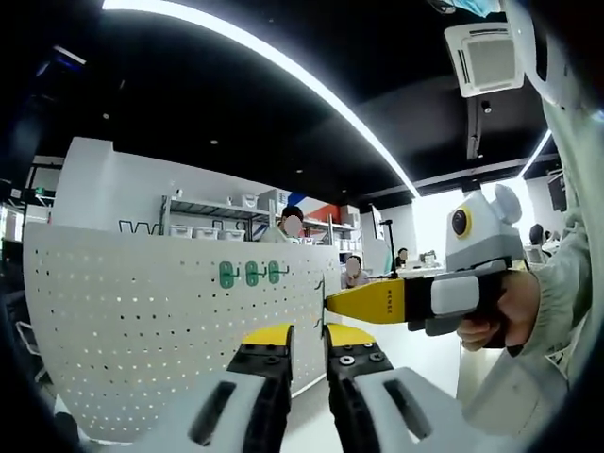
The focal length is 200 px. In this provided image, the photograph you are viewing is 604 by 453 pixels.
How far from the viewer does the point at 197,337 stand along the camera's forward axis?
24.1 centimetres

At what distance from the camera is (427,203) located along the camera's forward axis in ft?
16.324

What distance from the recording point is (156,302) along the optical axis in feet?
0.676

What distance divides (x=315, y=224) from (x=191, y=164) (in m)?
2.547

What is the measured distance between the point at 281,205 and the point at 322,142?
122.6cm

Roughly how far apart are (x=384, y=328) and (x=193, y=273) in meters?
0.811

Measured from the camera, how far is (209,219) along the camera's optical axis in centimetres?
272.3

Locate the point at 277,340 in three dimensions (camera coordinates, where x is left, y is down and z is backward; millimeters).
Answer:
(14, 54, -88)

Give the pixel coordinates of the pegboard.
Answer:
(142, 329)

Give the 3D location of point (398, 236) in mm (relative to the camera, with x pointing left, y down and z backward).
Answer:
(-2629, 159, -5268)

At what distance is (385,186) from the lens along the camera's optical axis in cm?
463.9

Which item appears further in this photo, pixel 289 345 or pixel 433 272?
pixel 433 272

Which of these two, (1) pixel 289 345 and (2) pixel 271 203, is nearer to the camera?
(1) pixel 289 345

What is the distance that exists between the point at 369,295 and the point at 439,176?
210.72 inches

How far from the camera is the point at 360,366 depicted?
0.061 metres

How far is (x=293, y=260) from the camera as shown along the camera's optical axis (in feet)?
1.397

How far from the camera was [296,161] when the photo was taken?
10.527 ft

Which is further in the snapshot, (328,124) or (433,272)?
(433,272)
